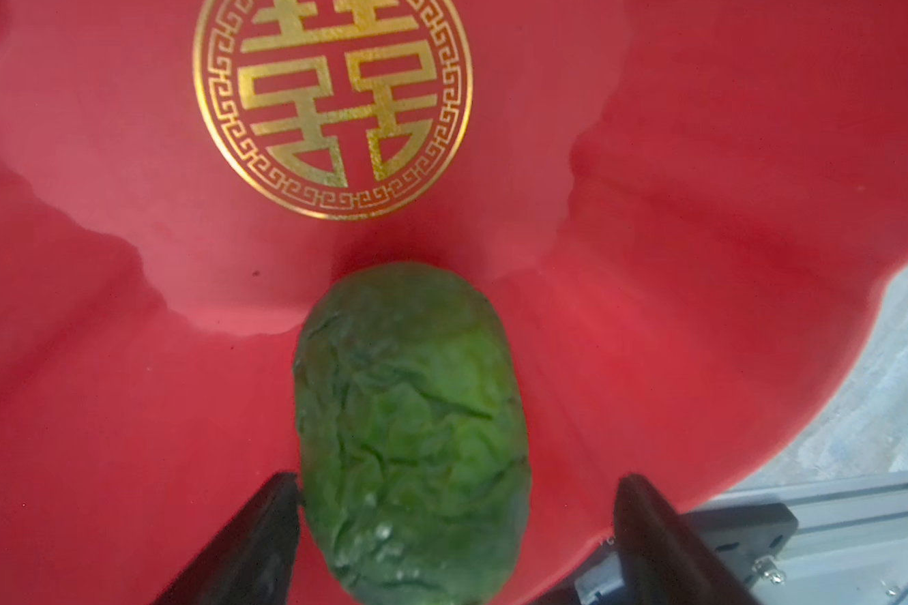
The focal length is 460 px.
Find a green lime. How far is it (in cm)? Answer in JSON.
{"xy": [411, 438], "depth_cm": 8.8}
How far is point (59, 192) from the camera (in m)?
0.102
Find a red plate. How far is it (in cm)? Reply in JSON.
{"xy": [48, 325], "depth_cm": 10.6}
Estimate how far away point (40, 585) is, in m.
0.098
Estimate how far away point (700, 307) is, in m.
0.125
